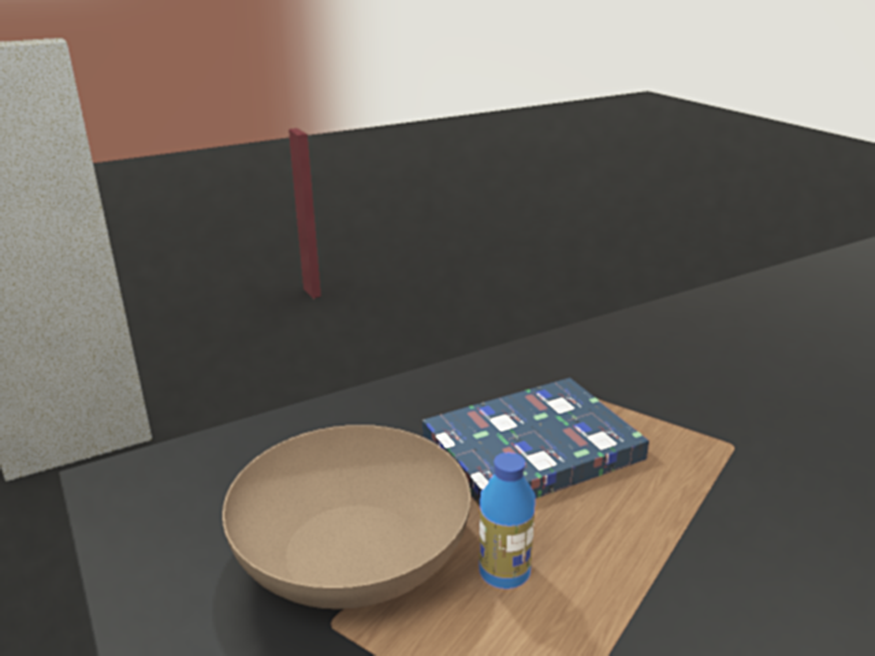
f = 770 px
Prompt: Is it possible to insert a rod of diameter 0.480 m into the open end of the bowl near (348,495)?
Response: No

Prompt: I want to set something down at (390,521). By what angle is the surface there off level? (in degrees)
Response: 0°

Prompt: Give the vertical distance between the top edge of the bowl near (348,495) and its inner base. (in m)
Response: 0.075 m

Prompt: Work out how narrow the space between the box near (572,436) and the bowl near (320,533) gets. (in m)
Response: 0.042 m

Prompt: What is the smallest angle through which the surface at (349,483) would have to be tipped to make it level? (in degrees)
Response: 38°

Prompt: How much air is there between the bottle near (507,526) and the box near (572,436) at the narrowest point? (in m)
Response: 0.057 m

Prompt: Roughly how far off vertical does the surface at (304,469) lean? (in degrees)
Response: 36°

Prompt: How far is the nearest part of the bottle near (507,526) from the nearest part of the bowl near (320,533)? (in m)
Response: 0.012 m

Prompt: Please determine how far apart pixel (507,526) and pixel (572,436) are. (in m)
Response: 0.254 m

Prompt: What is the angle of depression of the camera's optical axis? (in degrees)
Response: 27°

